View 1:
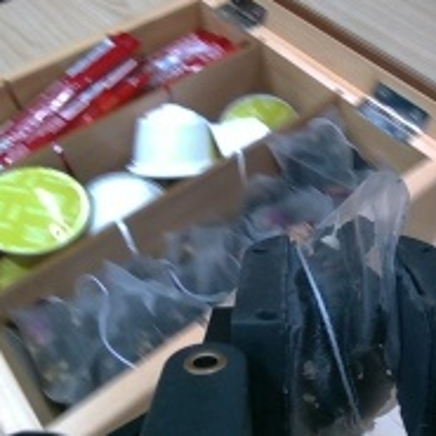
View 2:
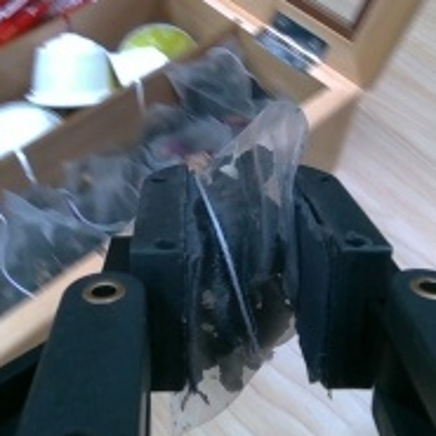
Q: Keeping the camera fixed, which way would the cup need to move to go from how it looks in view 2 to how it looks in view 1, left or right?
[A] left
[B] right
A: [B]
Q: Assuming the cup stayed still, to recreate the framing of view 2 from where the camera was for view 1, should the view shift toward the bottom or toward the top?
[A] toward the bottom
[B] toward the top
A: [A]
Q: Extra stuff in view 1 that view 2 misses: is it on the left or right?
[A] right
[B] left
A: [B]
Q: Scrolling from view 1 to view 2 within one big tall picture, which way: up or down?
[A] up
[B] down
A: [B]
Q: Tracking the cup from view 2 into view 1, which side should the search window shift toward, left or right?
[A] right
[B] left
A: [A]
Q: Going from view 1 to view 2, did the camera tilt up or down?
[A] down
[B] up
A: [A]
